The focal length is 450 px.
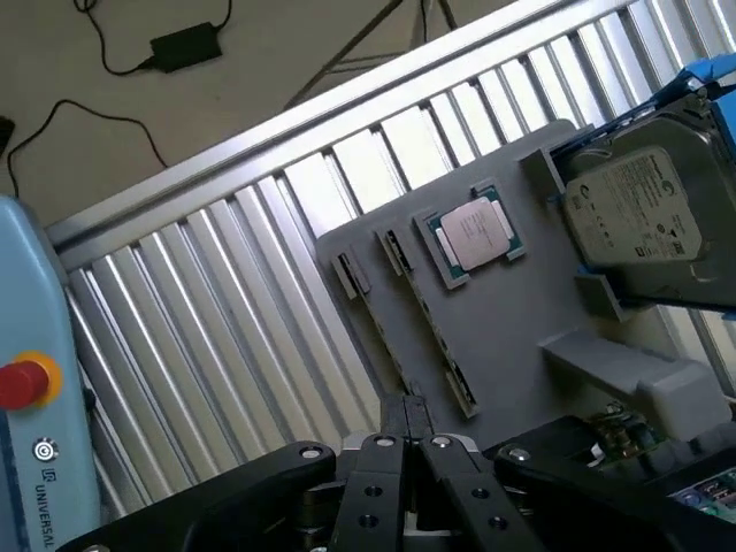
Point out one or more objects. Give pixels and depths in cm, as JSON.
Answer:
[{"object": "grey rack", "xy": [506, 334], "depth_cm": 33.2}]

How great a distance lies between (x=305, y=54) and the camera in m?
1.190

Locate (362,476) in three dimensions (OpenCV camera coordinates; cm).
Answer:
(-0.1, 4.0, 9.1)

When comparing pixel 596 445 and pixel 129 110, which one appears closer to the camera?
pixel 596 445

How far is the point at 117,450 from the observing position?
0.346m

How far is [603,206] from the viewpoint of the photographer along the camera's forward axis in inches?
10.69

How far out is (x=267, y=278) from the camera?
0.344m

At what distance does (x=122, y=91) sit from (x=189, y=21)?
25.9 cm

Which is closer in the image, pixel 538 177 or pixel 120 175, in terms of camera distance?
pixel 538 177

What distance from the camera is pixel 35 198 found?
4.002 feet

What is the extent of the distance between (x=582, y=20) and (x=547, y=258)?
17.9 centimetres

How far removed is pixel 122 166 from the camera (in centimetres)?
121.8

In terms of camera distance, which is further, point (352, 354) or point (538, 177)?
point (352, 354)

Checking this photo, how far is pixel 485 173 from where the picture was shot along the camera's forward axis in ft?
1.077

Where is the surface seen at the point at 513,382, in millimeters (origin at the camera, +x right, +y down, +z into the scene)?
(108, 75, 334)

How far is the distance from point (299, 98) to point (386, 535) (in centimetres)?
125.7

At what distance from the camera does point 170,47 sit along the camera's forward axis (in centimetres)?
119.0

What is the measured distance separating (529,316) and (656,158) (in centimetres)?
14.7
